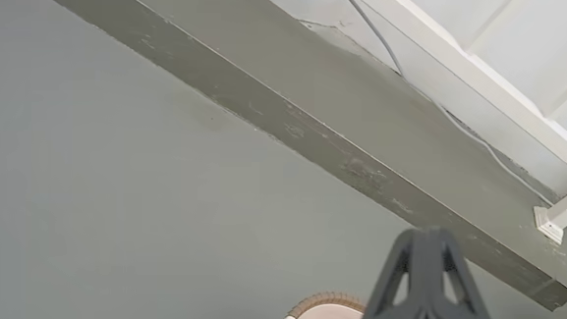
Pixel column 41, row 268 and pixel column 13, row 11: distance, in inches? No need to be exact. Format: JSON

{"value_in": 15}

which is nearer, pixel column 24, row 213 or pixel column 454, row 82
Format: JSON

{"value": "pixel column 24, row 213"}

Say the depth of pixel column 240, row 301. Measure in inches. No need to be exact. Format: JSON

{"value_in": 23}

Which is closer to where the photo was taken from, pixel column 13, row 11 or pixel column 41, row 268? Format: JSON

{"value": "pixel column 41, row 268"}

Depth to pixel column 110, row 42, please. Measure in inches. No need to be exact. Format: JSON

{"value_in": 31}

Distance, pixel column 110, row 42 to pixel column 24, row 213, in inches? No need to be exact. Format: JSON

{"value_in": 12}

